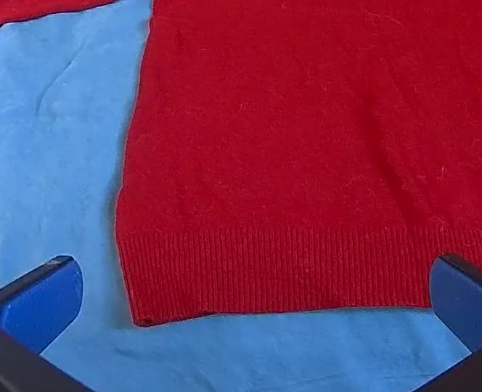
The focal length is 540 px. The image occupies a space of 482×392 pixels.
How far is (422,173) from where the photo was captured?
30.2cm

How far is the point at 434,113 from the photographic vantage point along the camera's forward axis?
13.06 inches

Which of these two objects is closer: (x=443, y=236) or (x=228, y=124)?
(x=443, y=236)

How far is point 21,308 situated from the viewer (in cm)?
10.6

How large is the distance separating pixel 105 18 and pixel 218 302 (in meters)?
0.28

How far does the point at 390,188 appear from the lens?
0.30 metres

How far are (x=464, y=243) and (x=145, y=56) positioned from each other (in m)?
0.26

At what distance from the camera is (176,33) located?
1.298 ft

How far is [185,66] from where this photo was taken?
372 mm

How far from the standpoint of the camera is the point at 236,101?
347mm

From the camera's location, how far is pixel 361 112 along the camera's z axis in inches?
13.23

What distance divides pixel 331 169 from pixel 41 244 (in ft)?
0.58

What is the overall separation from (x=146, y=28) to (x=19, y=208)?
0.583 ft

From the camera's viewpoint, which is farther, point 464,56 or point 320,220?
point 464,56

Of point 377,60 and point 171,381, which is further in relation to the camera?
point 377,60

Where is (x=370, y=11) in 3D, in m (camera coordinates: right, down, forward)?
(0.103, -0.146, 0.404)

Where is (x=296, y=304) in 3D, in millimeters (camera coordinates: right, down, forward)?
(28, 54, 268)

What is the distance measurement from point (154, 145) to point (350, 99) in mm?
130

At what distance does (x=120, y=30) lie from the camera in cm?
41.6

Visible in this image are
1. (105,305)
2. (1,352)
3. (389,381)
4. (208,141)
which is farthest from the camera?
(208,141)

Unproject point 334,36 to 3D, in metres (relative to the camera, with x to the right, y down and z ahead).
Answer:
(0.069, -0.118, 0.386)

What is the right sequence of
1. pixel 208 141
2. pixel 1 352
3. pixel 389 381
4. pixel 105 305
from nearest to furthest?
pixel 1 352 → pixel 389 381 → pixel 105 305 → pixel 208 141

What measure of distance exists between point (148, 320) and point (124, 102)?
0.531 ft
